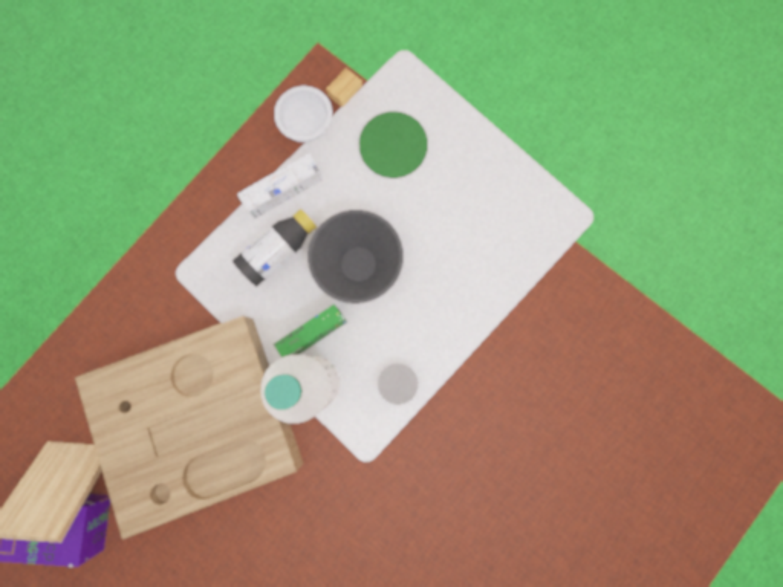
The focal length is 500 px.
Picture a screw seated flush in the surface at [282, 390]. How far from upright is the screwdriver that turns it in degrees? 0
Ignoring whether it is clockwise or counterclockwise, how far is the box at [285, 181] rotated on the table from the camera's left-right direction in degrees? 31
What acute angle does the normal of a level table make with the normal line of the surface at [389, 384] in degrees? 0
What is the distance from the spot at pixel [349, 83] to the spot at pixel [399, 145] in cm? 10.0
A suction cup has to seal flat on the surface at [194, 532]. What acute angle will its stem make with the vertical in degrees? 0
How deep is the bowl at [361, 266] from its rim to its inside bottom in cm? 4.9
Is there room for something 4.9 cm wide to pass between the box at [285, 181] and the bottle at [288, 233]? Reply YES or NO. NO
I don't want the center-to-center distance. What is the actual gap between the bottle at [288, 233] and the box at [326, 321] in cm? 7.2
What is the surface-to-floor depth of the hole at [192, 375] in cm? 0.9
